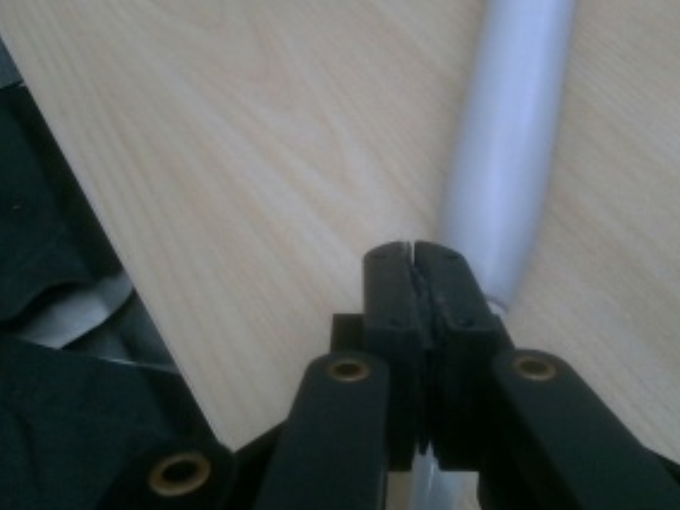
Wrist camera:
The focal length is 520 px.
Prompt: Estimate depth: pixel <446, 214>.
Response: 13.6 cm

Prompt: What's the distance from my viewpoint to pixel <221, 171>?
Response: 15.2 cm

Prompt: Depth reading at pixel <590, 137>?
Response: 14.7 cm

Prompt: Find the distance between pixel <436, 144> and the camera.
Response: 15.0 cm

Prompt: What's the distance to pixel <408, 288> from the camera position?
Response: 8.6 cm

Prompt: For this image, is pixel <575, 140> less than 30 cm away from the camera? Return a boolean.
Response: true

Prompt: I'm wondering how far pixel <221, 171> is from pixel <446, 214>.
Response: 6.6 cm

